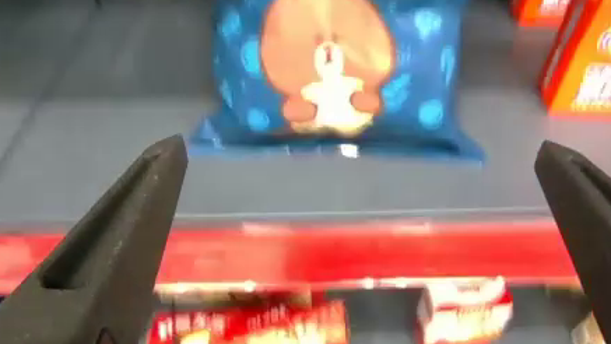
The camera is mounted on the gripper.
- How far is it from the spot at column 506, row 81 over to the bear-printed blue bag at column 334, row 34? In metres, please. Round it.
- approximately 0.18 m
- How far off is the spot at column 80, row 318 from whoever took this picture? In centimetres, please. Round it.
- approximately 7 cm
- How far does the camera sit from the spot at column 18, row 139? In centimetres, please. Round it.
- approximately 36 cm
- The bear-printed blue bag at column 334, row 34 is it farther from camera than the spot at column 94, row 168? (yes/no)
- no
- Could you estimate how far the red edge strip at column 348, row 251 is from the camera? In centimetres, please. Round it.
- approximately 29 cm
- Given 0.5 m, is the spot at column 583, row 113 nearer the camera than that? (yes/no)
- yes
